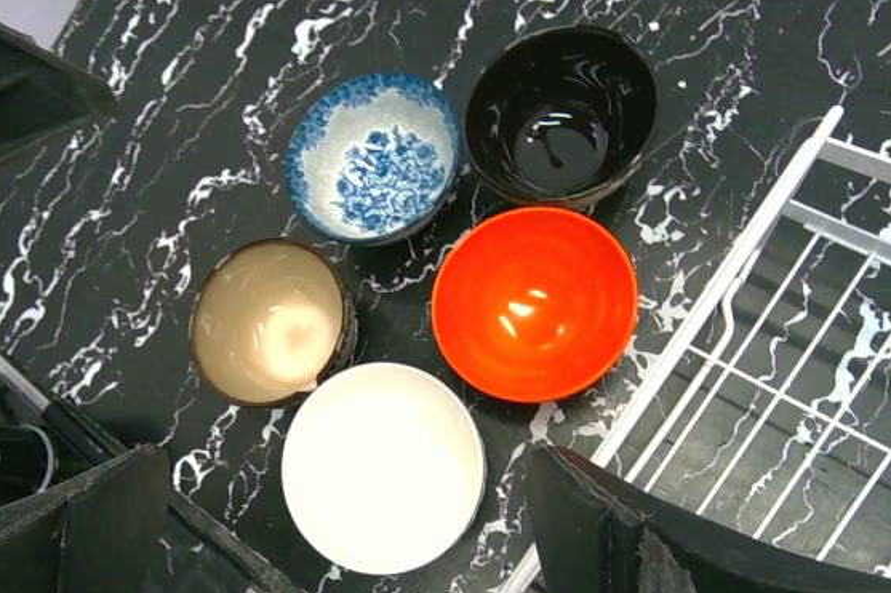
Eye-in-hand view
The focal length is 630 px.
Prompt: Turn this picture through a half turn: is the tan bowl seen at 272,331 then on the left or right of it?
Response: Right

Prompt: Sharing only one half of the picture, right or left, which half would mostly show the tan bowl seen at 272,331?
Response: Left

